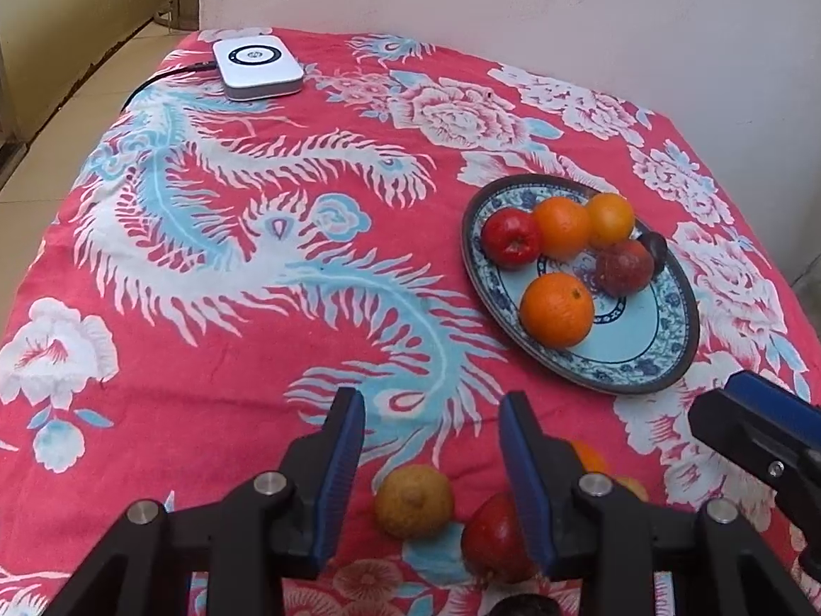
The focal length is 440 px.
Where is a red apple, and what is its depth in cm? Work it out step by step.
Position in the image: (511, 235)
Edge pixels: (497, 211), (524, 265)
Apparent span = sqrt((524 - 497)^2 + (265 - 211)^2) = 60 px
Physical span ≈ 2.9 cm
Depth = focal length * physical span / apparent span = 440 * 2.9 / 60 = 21.3 cm
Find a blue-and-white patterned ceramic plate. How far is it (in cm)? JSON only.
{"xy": [641, 344], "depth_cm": 21.0}
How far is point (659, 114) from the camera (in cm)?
46.5
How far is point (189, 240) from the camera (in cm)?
18.4
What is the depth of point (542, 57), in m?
0.41
